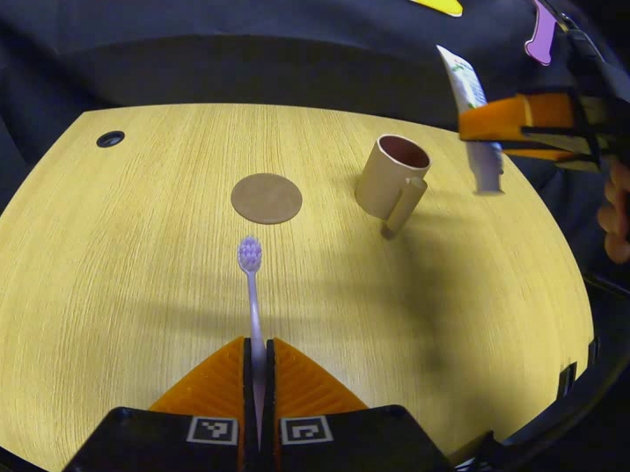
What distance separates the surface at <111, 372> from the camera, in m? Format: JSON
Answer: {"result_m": 0.183}
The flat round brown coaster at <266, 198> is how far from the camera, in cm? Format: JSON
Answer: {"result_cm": 34.8}
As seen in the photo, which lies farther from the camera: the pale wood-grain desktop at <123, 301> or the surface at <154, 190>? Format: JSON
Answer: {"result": "surface at <154, 190>"}
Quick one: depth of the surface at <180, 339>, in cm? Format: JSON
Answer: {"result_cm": 22.5}
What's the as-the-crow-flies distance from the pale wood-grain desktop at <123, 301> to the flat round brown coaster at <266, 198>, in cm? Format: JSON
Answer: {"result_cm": 21.9}
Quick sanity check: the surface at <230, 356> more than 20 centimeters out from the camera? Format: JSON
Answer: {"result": false}
